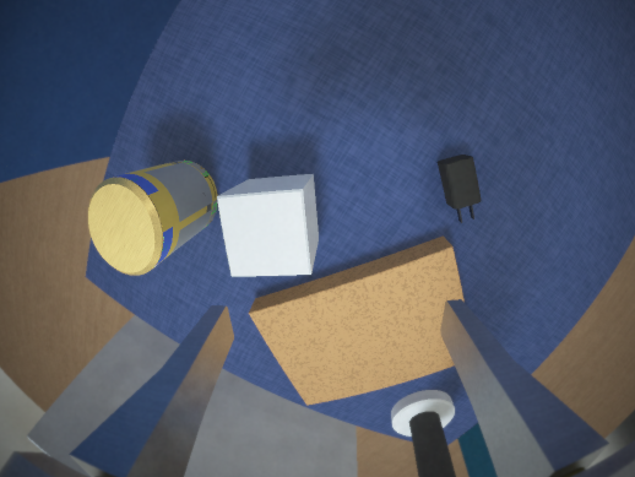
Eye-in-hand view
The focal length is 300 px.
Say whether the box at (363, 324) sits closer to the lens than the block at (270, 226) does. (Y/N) N
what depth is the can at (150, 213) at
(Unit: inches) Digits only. 7.0
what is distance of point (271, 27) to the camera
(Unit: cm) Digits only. 22.6
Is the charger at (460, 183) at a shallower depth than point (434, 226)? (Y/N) Y
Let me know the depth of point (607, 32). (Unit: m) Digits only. 0.176
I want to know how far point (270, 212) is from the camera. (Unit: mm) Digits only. 203
